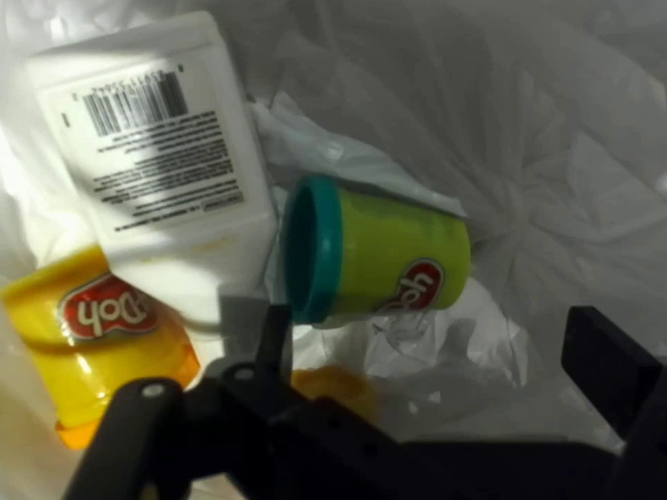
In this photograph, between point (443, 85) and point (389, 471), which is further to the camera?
point (443, 85)

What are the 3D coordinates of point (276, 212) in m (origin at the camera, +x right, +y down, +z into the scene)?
(-0.019, -0.012, 0.166)

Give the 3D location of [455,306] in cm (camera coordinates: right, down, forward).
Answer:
(5.0, 2.3, 20.9)

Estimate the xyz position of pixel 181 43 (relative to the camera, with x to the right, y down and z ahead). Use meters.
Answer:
(-0.042, -0.057, 0.140)

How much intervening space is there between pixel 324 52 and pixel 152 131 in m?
0.062

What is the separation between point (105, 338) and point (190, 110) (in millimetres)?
77

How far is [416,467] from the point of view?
3.04 inches

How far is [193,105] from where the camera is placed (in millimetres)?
145

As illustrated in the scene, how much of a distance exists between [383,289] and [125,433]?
93 mm

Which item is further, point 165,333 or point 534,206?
point 534,206

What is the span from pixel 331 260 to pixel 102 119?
3.00 inches

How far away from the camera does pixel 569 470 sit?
8.7cm

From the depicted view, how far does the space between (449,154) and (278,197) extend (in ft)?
0.211

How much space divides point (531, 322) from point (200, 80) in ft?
0.531

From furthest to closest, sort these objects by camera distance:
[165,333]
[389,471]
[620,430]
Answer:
[165,333] → [620,430] → [389,471]

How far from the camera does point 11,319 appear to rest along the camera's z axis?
0.162 metres

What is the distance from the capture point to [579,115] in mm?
194

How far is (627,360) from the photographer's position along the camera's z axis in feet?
0.412

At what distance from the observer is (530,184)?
0.198 metres

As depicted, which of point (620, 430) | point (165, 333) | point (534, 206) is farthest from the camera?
point (534, 206)

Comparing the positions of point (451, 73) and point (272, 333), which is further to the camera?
point (451, 73)

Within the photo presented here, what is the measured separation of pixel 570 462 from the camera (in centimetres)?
9.0

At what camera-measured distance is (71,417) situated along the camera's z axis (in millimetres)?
164
